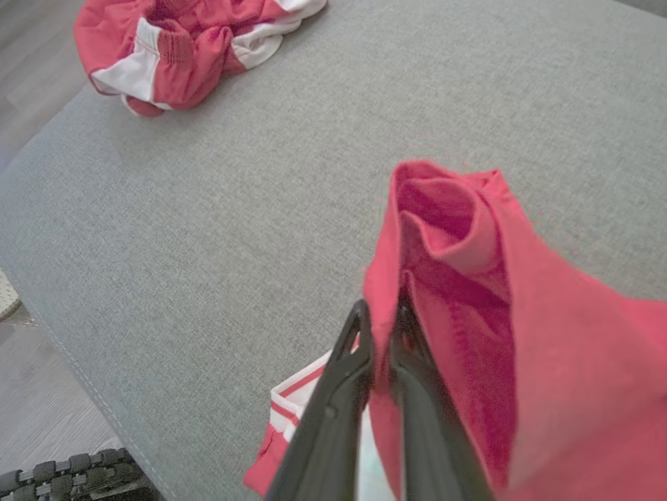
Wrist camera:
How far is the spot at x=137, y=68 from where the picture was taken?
approx. 25.0 cm
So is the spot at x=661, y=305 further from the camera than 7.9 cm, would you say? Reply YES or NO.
YES
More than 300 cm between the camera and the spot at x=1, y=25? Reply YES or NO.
NO
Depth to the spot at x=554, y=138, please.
approx. 20.1 cm
